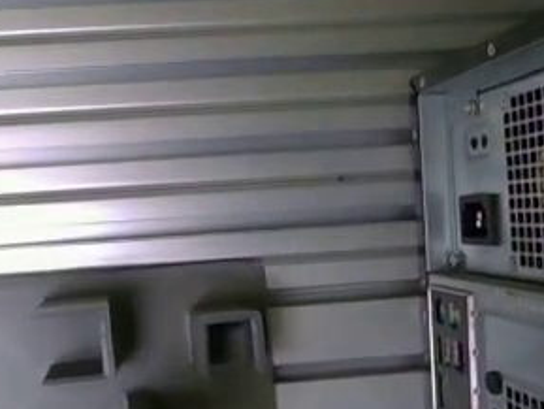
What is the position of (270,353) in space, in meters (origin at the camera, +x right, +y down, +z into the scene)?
(-0.002, 0.077, 0.384)

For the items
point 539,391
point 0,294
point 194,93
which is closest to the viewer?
point 539,391

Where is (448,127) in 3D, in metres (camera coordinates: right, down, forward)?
(0.087, -0.038, 0.388)

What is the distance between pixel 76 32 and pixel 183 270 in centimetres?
13.1

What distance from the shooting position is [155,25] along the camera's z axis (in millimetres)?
376

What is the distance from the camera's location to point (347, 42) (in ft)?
1.30

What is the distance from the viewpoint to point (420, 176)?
398 mm

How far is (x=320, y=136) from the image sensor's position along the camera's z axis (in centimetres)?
39.2

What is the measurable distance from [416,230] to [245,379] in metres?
0.12

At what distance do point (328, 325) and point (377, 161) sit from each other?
0.290 ft

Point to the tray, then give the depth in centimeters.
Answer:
[0, 372], 35.0 centimeters

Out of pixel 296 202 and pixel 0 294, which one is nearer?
pixel 0 294

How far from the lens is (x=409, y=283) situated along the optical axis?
401mm

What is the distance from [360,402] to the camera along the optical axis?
0.39 meters

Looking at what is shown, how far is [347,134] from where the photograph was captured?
395mm

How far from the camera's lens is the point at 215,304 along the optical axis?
375 millimetres

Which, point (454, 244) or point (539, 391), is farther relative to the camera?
point (454, 244)

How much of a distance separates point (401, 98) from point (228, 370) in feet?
0.54
